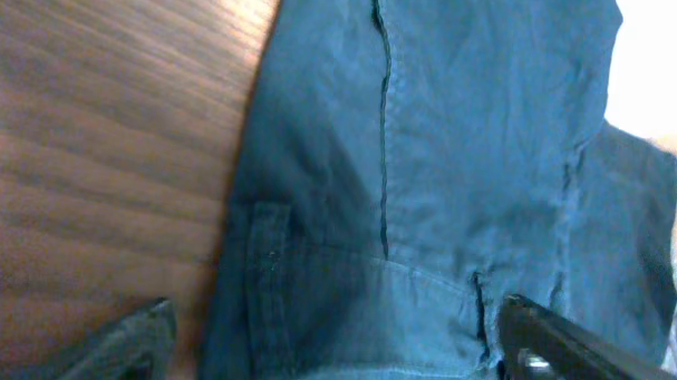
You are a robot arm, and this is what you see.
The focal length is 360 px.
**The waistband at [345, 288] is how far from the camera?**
Depth: 15 centimetres.

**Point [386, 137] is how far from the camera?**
Depth: 18 centimetres.

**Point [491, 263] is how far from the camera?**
Depth: 23 centimetres.

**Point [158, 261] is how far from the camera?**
Depth: 10 centimetres.

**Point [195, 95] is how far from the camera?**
Depth: 12 centimetres.

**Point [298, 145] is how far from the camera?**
Depth: 14 centimetres.

